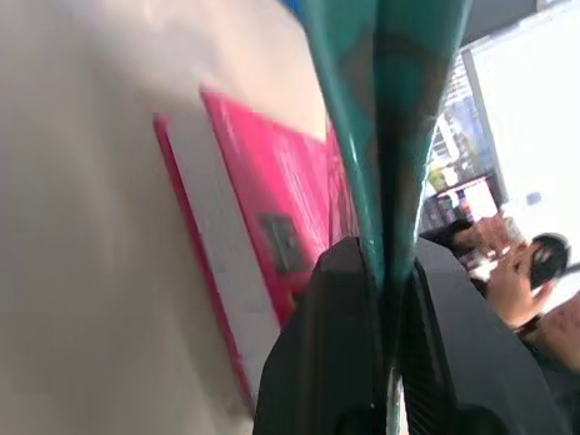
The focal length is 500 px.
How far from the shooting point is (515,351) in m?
0.061

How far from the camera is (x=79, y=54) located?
0.198 m

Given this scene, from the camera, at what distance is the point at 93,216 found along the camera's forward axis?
16.9cm

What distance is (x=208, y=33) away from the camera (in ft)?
1.035

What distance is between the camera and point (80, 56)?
199mm

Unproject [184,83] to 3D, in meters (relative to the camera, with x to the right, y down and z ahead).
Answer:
(-0.054, -0.070, 0.262)

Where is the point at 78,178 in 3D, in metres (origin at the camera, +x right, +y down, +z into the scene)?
(-0.070, -0.013, 0.171)

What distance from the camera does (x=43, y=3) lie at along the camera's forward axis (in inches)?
7.52

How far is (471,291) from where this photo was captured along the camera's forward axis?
70 mm

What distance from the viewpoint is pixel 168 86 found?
9.75 inches

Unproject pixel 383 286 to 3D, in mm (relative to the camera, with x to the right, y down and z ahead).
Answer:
(14, 11, 74)

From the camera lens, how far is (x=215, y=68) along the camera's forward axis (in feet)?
0.998
